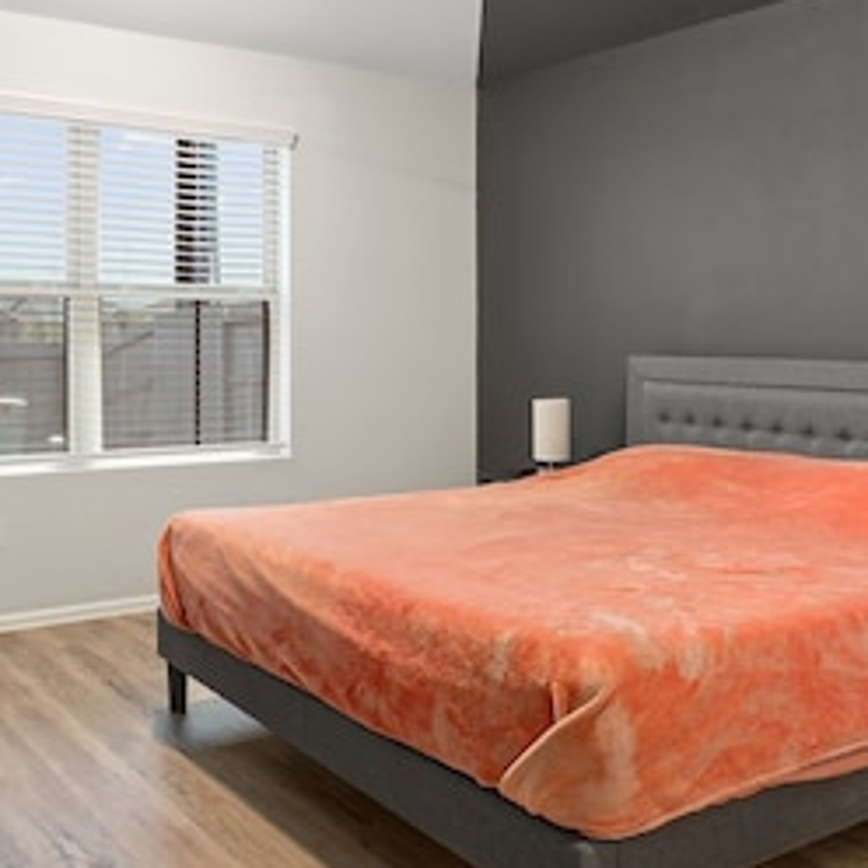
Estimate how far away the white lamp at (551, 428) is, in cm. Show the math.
Opposite edges: (550, 396), (550, 469)
Real size: about 32.6 cm
Size in pixels = 469 - 396 = 73 px
Focal length: about 1130 px
Depth = focal length * real size / size in pixels = 1130 * 32.6 / 73 = 504.6 cm
